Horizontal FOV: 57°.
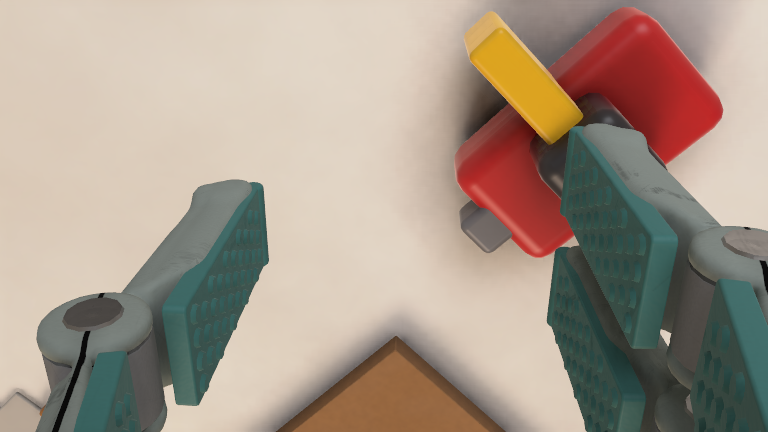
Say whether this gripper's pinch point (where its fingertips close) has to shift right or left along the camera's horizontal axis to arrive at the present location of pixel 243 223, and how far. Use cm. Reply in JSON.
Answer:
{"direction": "left", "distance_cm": 3.1}

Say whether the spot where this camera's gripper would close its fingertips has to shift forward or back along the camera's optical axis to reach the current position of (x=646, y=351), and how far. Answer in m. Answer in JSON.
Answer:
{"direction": "back", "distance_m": 0.019}

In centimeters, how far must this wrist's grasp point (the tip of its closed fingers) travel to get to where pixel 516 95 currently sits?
16.4

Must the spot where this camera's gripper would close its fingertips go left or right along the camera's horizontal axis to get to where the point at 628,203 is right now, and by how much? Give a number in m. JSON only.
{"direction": "right", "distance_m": 0.031}

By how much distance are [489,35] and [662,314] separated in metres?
0.192

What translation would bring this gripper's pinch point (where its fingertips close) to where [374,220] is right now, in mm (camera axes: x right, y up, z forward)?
(-10, 7, 243)

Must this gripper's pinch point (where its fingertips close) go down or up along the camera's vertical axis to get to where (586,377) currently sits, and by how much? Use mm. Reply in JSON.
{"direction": "down", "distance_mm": 19}

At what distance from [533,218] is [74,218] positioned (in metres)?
0.244

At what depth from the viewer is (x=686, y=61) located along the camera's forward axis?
0.294 m

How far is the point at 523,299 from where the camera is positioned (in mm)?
389

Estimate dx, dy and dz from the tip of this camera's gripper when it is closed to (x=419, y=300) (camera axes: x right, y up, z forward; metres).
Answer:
(0.015, -0.038, 0.262)

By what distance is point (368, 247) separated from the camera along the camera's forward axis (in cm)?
38.0

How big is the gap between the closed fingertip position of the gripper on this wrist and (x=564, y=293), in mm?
33

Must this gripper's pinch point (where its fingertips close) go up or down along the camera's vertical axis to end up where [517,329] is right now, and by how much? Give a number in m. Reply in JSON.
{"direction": "down", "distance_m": 0.055}

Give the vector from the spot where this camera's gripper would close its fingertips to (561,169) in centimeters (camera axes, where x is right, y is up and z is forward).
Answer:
(6.6, 2.7, 14.8)

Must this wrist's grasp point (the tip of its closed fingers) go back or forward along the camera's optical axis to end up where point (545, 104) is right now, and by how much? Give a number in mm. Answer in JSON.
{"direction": "forward", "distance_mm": 147}

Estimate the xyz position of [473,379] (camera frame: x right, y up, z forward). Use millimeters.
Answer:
(53, -96, 413)

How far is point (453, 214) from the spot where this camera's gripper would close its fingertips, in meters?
0.241

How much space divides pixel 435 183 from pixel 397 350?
9.8 centimetres

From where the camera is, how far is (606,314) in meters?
0.121
